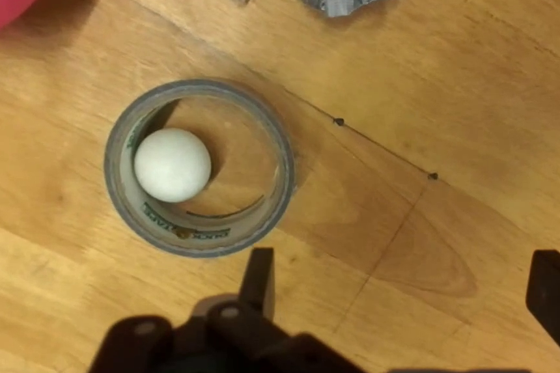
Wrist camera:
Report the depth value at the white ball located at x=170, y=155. It's about 24.8 centimetres away.
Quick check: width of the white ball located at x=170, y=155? Something like 3.9 centimetres.
